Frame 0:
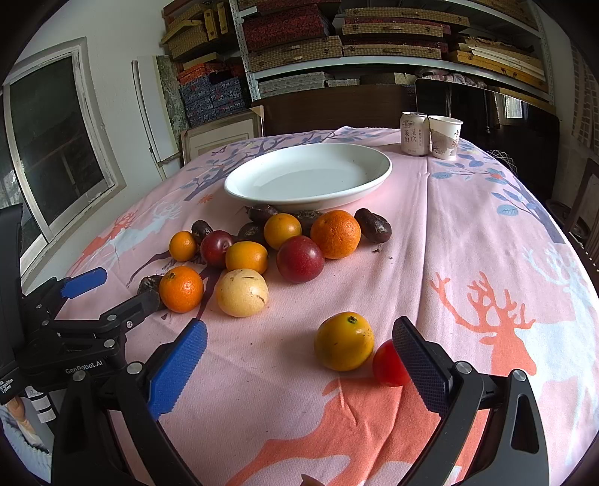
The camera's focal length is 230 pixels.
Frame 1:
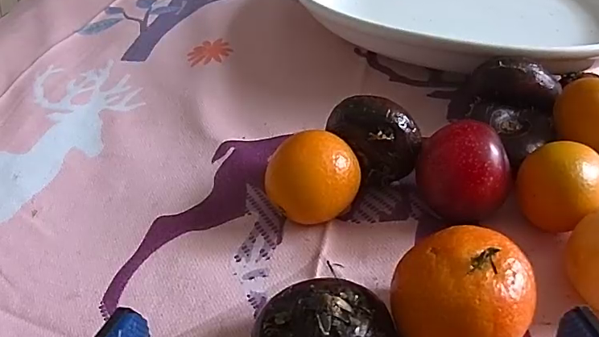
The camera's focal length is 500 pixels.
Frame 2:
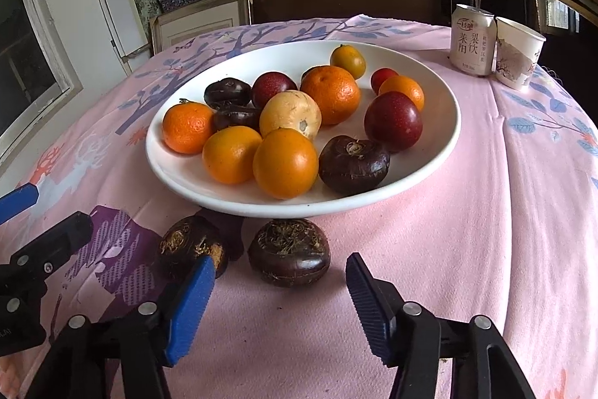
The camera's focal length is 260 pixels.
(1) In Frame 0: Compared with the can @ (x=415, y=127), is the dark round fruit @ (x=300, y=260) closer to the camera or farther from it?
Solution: closer
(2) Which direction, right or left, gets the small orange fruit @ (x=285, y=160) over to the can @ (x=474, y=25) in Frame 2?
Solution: right
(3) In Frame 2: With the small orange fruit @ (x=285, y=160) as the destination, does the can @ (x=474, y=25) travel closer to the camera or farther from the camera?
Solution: closer
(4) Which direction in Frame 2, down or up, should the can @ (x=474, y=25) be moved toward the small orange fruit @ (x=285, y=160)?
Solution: down
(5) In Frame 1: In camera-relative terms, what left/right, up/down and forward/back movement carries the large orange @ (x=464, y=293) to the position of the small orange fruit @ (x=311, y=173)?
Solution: left: 47 millimeters, up: 34 millimeters and forward: 51 millimeters
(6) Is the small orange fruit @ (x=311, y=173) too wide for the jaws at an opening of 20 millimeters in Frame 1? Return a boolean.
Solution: true
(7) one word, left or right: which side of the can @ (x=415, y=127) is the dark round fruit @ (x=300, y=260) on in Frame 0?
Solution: left
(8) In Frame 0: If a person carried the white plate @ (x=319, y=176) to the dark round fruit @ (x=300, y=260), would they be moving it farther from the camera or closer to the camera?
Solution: closer
